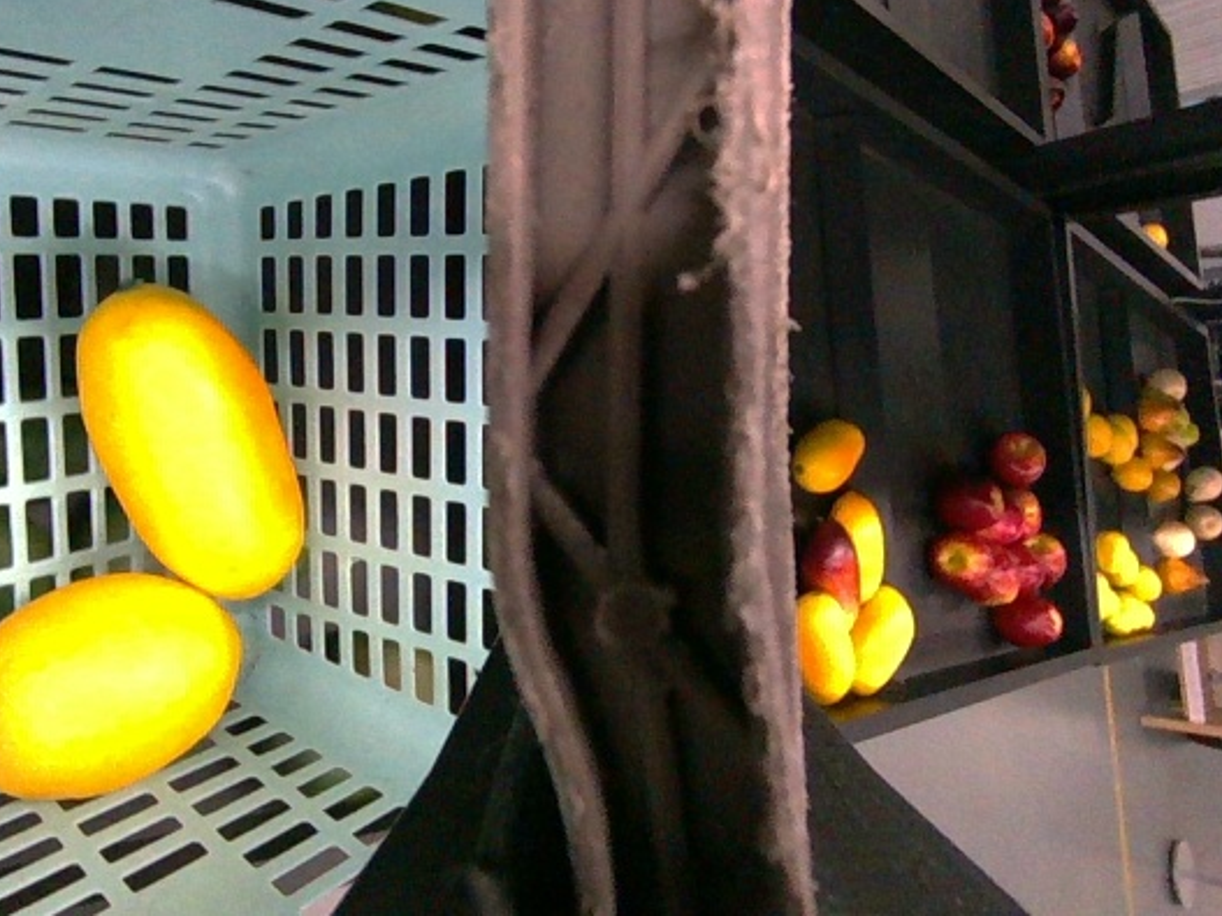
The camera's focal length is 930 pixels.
relative to the stubbier lemon, is the longer mango down or up in the photo up
To sit in the horizontal centre of the image, should the stubbier lemon move right or left? right
Compared with 0.08 meters, is the longer mango narrower? True or false? true
